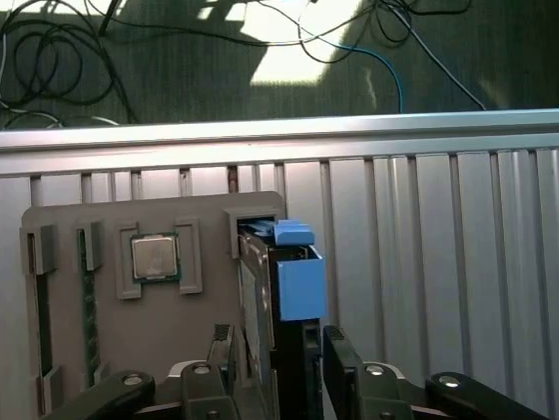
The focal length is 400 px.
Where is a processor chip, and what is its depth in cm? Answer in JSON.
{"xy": [155, 256], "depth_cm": 30.5}
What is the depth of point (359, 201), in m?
0.345
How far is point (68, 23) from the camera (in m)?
1.144
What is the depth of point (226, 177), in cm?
33.3
